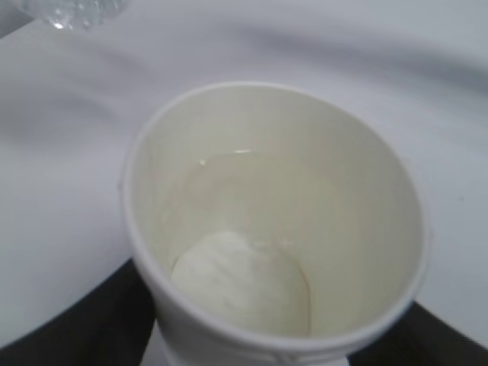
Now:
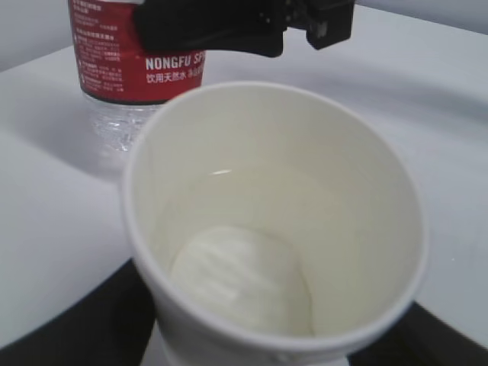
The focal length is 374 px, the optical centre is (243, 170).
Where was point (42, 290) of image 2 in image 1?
[17, 280]
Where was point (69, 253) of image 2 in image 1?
[40, 244]
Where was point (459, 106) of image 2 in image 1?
[433, 66]
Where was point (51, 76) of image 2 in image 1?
[19, 55]
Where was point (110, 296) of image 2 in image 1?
on the gripper
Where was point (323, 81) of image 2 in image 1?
[296, 45]
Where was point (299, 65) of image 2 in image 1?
[272, 26]
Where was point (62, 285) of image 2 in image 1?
[35, 274]
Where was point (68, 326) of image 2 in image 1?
on the gripper
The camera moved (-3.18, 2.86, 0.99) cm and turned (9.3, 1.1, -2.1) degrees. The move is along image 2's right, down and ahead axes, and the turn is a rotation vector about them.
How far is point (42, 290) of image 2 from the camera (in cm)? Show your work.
Match in image 1: (17, 280)
Lens distortion: small
Without the rotation = (17, 280) rotated by (-9.3, -1.1, 2.1) degrees = (-13, 342)
Shift in x = -13 - 42 = -55 px
Pixels from centre = -13 - 243 = -256 px
Depth = (focal length × move right - pixels from centre × move ahead) / shift = (374 × (-3.18) - (-256) × 0.99) / (-55) = (-1189.32 - (-253.44)) / (-55) = -935.88 / (-55) = 17.0 cm
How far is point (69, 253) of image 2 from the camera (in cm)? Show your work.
Match in image 1: (40, 244)
Lens distortion: small
Without the rotation = (40, 244) rotated by (-9.3, -1.1, 2.1) degrees = (17, 303)
Shift in x = 17 - 69 = -52 px
Pixels from centre = 17 - 243 = -226 px
Depth = (focal length × move right - pixels from centre × move ahead) / shift = (374 × (-3.18) - (-226) × 0.99) / (-52) = (-1189.32 - (-223.74)) / (-52) = -965.58 / (-52) = 18.6 cm
